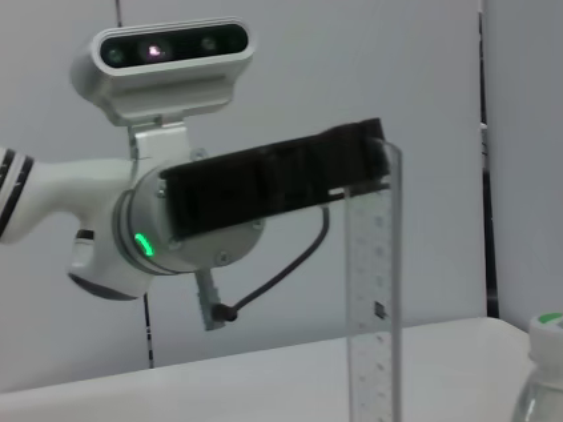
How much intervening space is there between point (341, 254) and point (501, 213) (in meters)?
0.197

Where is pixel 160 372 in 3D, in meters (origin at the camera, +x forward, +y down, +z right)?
(0.878, 0.173, -0.130)

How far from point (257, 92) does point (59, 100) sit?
8.34 inches

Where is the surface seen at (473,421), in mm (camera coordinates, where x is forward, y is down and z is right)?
(717, 182, 166)

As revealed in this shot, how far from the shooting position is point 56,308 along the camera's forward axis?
2.874 feet

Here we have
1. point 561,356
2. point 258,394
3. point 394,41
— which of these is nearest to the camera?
point 561,356

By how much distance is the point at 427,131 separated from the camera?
36.93 inches

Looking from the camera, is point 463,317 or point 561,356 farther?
point 463,317

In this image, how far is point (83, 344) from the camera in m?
0.892

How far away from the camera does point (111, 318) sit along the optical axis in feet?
2.958

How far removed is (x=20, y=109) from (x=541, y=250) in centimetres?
57.6

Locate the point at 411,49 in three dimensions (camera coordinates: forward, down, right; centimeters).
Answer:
(91.4, -18.4, 14.9)

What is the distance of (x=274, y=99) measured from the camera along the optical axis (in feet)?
2.922

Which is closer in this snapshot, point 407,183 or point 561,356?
point 561,356

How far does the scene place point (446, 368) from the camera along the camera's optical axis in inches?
33.02

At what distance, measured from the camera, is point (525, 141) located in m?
0.888

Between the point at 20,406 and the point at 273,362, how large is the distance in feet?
0.857

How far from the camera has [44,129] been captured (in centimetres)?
83.8

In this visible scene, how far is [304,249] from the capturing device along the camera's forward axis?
939 mm

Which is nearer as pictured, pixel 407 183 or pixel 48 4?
pixel 48 4

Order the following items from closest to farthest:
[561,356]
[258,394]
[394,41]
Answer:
[561,356] → [258,394] → [394,41]

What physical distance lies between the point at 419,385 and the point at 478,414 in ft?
0.262

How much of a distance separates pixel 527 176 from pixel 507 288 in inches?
6.10
